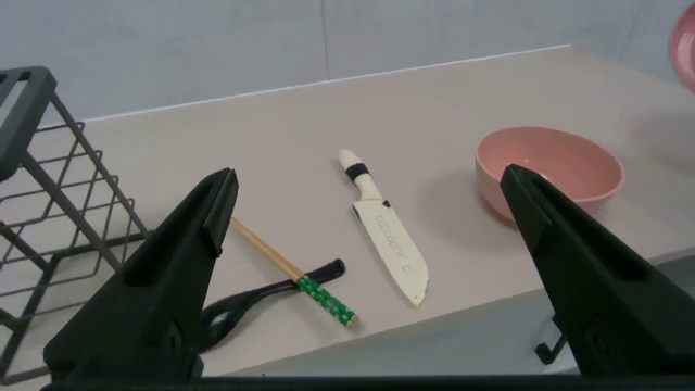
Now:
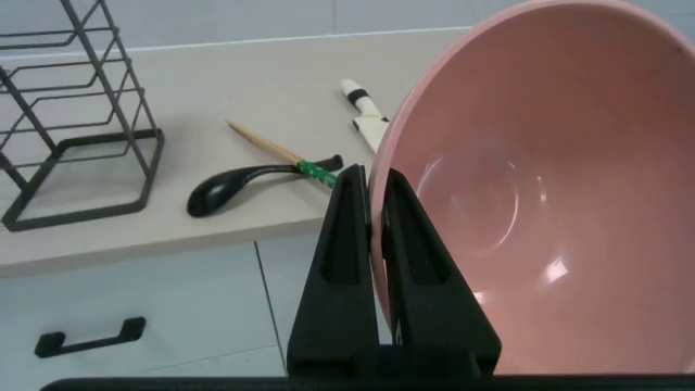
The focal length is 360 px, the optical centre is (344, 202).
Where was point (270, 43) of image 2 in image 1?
[262, 96]
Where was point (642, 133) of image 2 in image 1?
out of view
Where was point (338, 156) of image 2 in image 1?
[339, 261]
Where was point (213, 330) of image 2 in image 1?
out of view
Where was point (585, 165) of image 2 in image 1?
out of view
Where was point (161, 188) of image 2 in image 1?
hidden
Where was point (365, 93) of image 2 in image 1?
[364, 169]
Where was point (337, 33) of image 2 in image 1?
[329, 77]
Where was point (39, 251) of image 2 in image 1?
out of view
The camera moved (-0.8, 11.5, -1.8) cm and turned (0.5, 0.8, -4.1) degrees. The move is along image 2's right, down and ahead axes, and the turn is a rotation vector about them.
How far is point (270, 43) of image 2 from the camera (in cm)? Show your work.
Match in image 1: (262, 96)
Lens distortion: small
Without the rotation = (262, 96) rotated by (-0.5, -0.8, 4.1) degrees = (265, 93)
Parallax in y = 93 − 43 = 50 px
Pixels from centre = 93 − 202 = -109 px
Depth = (focal length × move down − pixels from centre × move ahead) / parallax = (360 × 11.5 − (-109) × (-1.8)) / 50 = (4140 − 196.2) / 50 = 3943.8 / 50 = 78.9 cm
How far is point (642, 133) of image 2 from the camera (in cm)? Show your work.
Match in image 1: out of view, so can't triangulate
Depth ≈ 14.1 cm
